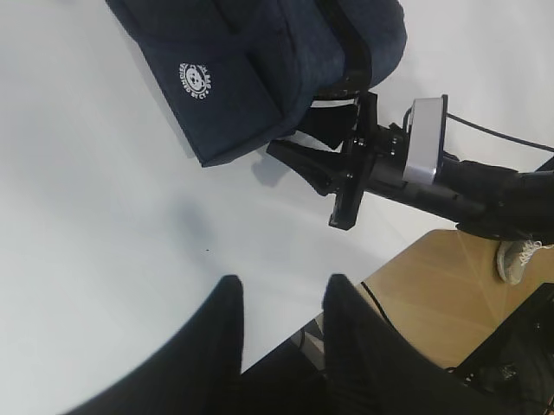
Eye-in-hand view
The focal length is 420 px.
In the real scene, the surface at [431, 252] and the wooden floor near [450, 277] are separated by 11.5 cm, point to point.
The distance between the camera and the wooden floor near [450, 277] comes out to 141.5 cm.
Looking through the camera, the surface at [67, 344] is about 35.7 cm away.
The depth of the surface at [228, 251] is 43.3 cm.
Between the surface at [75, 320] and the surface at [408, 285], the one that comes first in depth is the surface at [75, 320].
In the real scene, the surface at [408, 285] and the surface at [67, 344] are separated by 113.9 cm, point to point.
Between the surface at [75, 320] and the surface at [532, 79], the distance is 66.8 cm.
